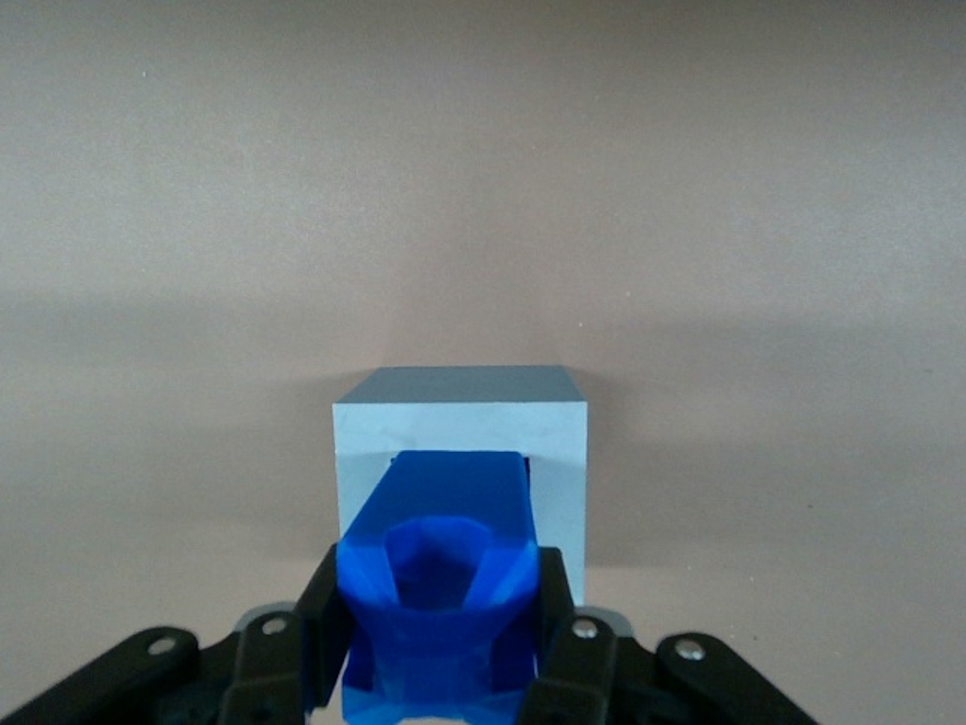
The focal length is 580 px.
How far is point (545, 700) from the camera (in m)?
0.079
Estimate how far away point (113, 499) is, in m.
0.293
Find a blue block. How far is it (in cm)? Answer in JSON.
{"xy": [438, 555], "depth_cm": 14.3}
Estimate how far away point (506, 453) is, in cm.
20.2
